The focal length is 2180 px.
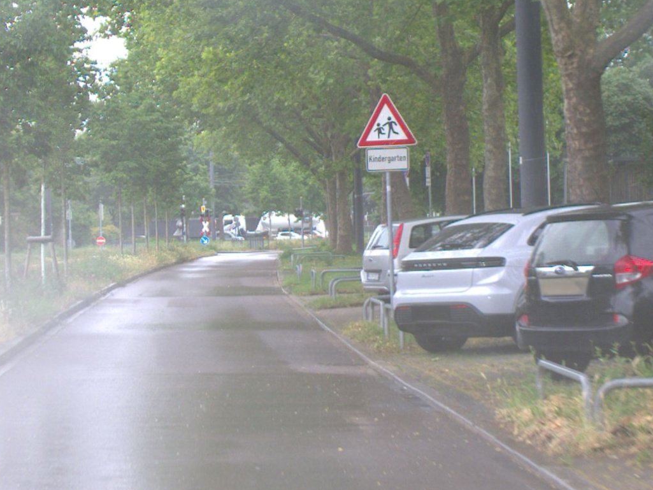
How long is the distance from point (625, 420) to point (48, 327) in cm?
1700

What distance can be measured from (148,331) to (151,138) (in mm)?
44303

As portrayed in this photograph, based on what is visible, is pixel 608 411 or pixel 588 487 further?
pixel 608 411

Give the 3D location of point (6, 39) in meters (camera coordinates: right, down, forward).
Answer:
(-4.60, -2.93, 31.18)

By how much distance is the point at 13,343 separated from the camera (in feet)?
86.6

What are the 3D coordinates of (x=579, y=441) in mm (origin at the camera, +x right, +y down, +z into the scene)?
(1677, 1301, 14601)

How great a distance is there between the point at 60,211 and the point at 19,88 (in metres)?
14.7

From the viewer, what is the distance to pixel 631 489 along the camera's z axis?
12.5 m

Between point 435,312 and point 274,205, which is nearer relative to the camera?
point 435,312

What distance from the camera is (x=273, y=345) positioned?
101 feet

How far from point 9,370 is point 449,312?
512 centimetres

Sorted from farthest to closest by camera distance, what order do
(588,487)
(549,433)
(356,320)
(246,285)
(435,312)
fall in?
1. (356,320)
2. (246,285)
3. (435,312)
4. (549,433)
5. (588,487)

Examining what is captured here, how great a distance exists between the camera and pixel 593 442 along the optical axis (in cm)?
1430

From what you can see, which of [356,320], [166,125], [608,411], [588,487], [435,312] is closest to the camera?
[588,487]

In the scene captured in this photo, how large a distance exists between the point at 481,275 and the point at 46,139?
14.8 metres

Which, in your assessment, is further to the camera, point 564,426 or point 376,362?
point 376,362

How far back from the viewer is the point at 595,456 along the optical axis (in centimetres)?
1394

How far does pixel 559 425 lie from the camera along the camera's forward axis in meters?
15.6

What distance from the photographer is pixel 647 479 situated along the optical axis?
42.2 feet

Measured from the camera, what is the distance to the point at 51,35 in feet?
102

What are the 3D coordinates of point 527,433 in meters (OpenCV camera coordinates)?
(1.46, 1.36, 15.94)

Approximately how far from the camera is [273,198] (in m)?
30.7

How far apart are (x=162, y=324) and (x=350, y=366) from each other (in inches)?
252
